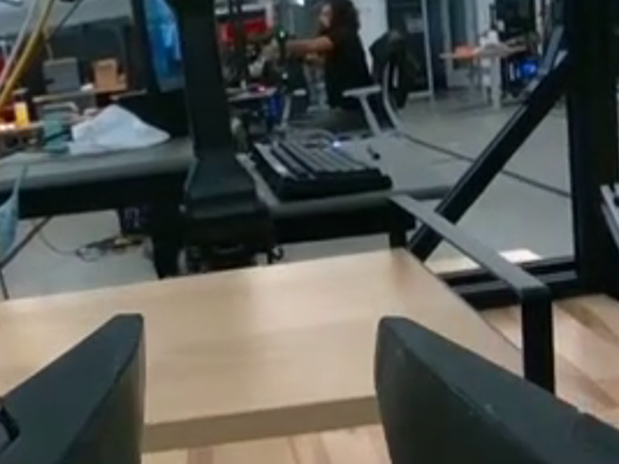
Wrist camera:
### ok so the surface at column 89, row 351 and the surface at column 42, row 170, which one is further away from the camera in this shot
surface at column 42, row 170

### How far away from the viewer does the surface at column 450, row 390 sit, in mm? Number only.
85

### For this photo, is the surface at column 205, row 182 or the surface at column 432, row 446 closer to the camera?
surface at column 432, row 446

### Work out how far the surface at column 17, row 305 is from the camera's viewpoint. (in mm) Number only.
508

